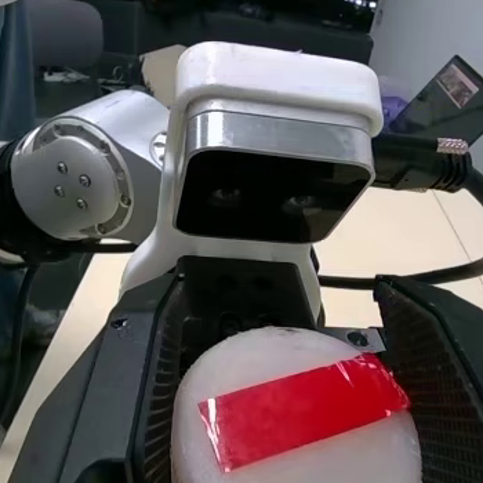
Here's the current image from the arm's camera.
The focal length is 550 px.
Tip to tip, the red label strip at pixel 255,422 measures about 2.9 centimeters.
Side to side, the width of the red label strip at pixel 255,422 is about 1.0 centimeters.
